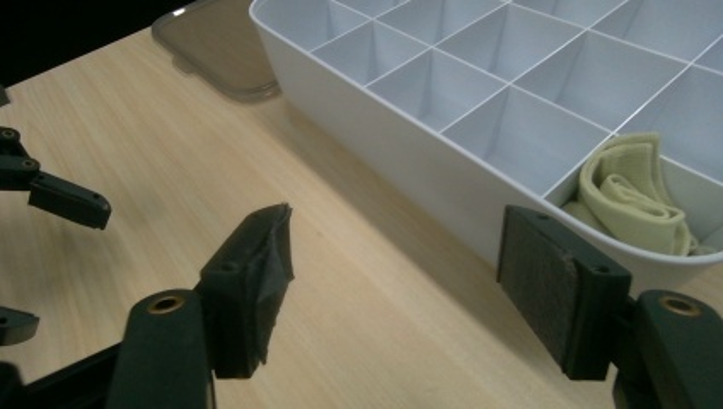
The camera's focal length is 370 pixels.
**Length of the straight line joining the tray wall at column 401, row 166 and the lid at column 215, row 41?**
29.8 cm.

**how far between the cloth at column 633, row 191 and pixel column 324, row 370**
16.9 cm.

**At what distance from the camera does the lid at column 215, row 41 appear?**
39.4 cm.

**I want to know how far pixel column 490, row 312 is from pixel column 137, row 101.**
35.2 cm.

**distance camera the cloth at column 633, row 191**
16.7 cm.

**Depth of the tray wall at column 401, row 166 from the viewer?**
21.0 cm.

**How far does the camera sit from pixel column 324, row 370?**
18.5 cm.

